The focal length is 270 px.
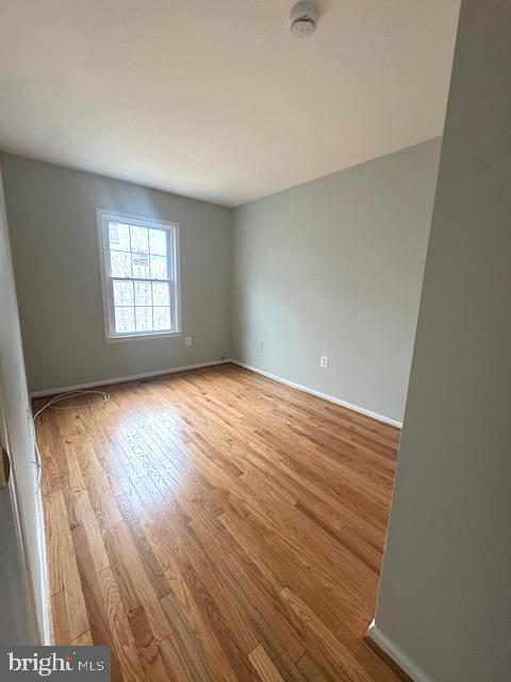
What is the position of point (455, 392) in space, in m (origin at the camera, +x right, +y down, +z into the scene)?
(0.53, 0.14, 0.72)

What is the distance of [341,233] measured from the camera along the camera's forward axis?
284 cm

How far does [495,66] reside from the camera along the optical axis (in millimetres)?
593

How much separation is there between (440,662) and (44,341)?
375 cm

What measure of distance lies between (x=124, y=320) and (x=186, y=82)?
8.79ft

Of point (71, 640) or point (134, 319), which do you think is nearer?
point (71, 640)

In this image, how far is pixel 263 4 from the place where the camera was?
3.90ft

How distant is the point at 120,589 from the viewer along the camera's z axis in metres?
1.13

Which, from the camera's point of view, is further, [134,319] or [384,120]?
[134,319]

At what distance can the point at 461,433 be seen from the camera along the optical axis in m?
0.71

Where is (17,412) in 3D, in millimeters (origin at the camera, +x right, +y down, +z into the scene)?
(-946, 286, 1068)

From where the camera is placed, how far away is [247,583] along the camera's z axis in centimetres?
116

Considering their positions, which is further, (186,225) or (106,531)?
(186,225)

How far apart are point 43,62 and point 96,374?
284 centimetres

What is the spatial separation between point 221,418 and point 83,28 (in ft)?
8.85

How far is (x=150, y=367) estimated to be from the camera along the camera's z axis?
3844 mm

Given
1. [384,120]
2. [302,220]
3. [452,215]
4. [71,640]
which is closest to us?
[452,215]

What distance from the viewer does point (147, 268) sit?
12.0 feet

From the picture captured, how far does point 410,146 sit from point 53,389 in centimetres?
431

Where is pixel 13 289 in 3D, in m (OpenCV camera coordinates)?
(-1.92, -0.41, 2.13)

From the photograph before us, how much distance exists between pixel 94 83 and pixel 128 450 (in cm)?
249

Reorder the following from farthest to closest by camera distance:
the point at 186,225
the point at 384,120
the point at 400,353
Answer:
the point at 186,225 → the point at 400,353 → the point at 384,120

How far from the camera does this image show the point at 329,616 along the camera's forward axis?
106 centimetres
